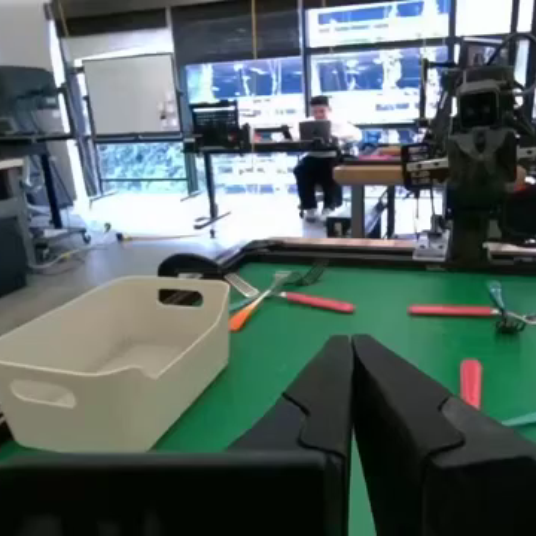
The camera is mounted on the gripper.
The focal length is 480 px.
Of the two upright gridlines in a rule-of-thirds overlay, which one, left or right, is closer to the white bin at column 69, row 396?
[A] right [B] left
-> [B]
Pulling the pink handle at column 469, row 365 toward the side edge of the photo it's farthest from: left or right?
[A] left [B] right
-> [A]
